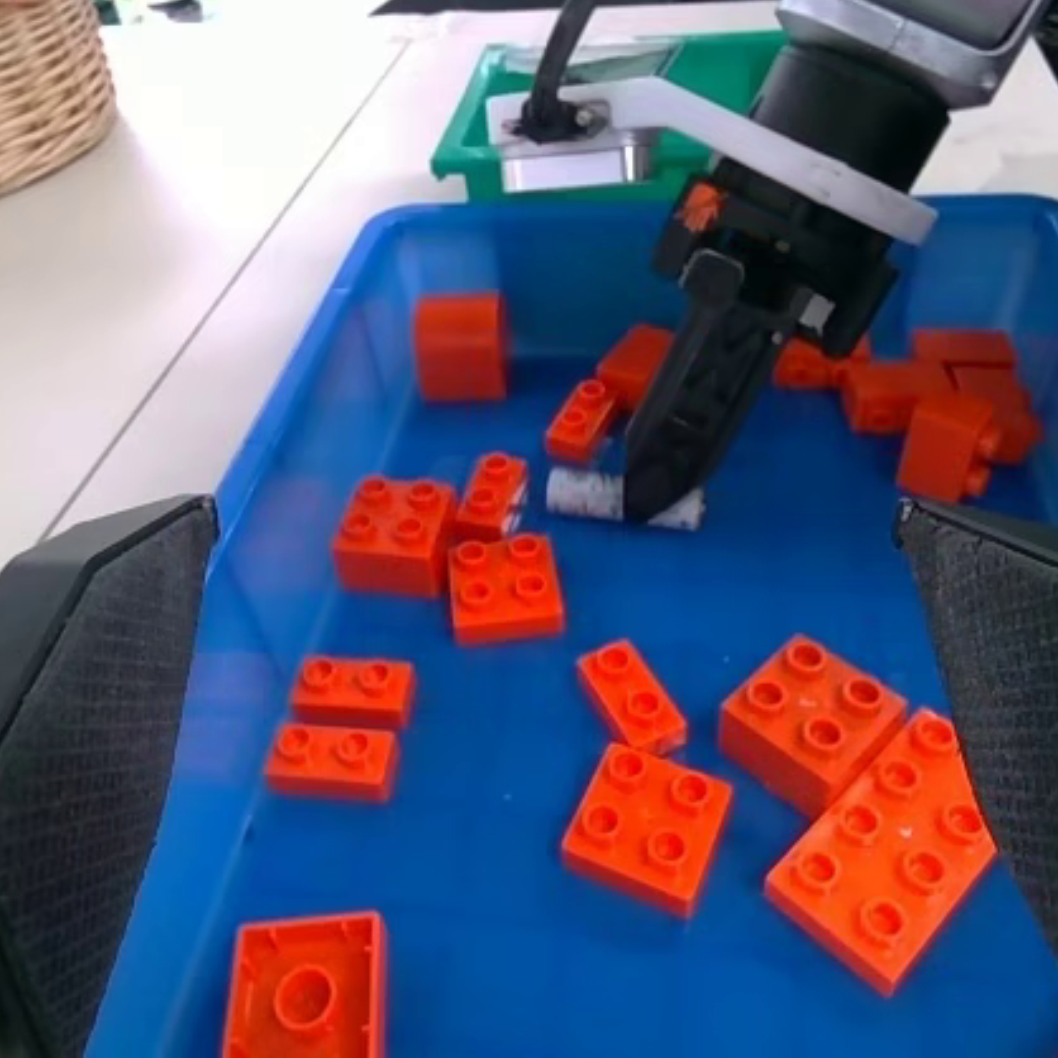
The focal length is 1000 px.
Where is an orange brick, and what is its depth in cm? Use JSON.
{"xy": [806, 722], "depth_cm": 21.9}
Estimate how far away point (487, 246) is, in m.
0.349
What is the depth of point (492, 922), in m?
0.214
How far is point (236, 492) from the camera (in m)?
0.245
